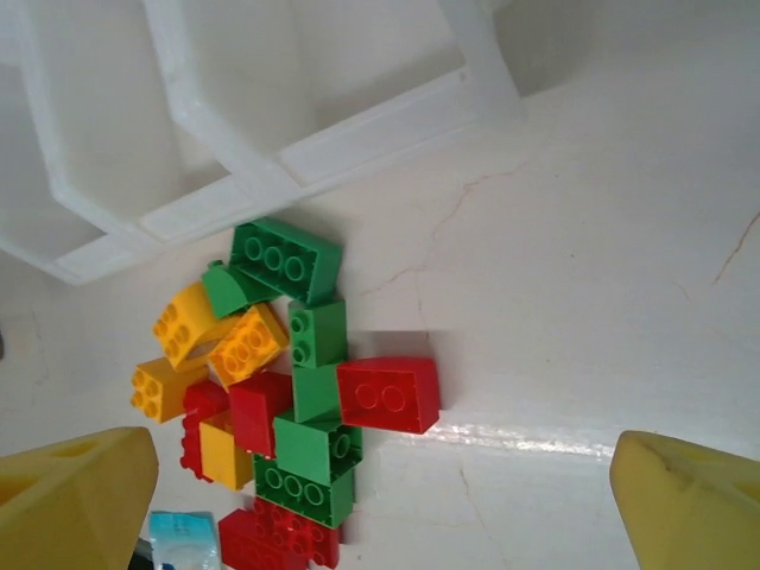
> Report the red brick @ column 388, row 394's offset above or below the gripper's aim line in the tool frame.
down by 8 centimetres
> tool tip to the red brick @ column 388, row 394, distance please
approximately 13 centimetres
